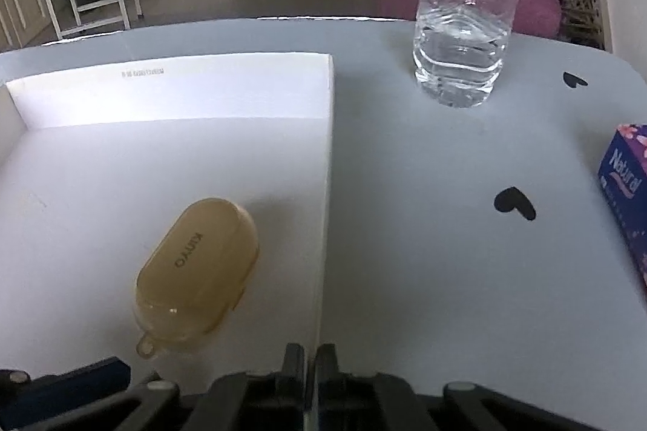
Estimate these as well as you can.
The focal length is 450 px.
> Starting from the middle of the photo, should the arm slide right or left to touch the box located at (16, 256)?
(1) right (2) left
2
> Is the left half of the image free of the part of the box located at (16, 256)?
(1) no (2) yes
1
